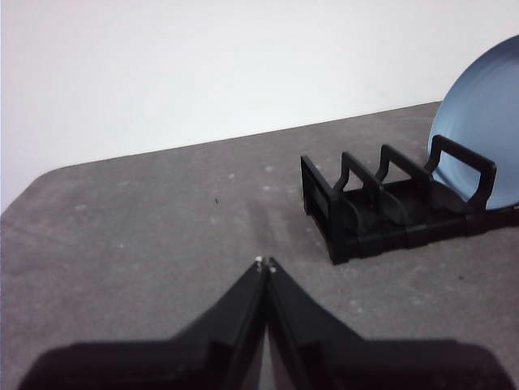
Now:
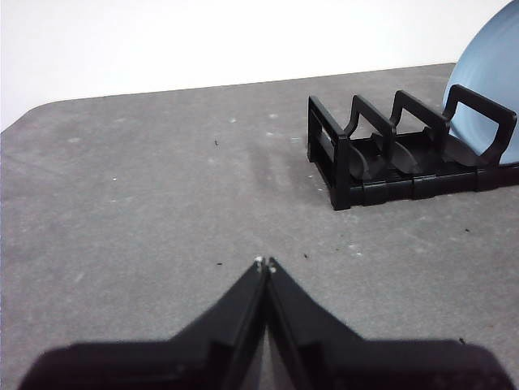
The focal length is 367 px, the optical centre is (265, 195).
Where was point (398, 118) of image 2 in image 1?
[386, 170]
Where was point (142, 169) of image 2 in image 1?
[147, 233]
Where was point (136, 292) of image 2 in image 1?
hidden
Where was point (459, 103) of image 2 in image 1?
[442, 152]
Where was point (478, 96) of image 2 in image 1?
[458, 146]
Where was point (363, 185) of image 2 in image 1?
[358, 239]
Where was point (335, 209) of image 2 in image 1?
[334, 263]
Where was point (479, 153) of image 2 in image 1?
[466, 198]
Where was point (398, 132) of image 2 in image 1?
[389, 180]
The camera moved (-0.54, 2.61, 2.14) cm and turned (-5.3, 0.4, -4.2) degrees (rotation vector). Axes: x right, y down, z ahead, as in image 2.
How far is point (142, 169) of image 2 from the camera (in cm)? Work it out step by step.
Same point in image 1: (147, 233)
Lens distortion: small
With the camera's turn undone = (147, 233) rotated by (5.3, -0.4, 4.2) degrees = (143, 190)
Disparity in y = 190 − 169 = 21 px
Pixels from centre = 190 − 195 = -5 px
Depth = (focal length × move down − pixels from centre × move ahead) ÷ disparity = (367 × 2.61 − (-5) × 2.14) ÷ 21 = (957.87 − (-10.7)) ÷ 21 = 968.57 ÷ 21 = 46.1 cm
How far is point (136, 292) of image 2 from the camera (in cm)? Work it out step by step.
Same point in image 1: hidden, so can't triangulate
Depth by eye ≈ 28.7 cm
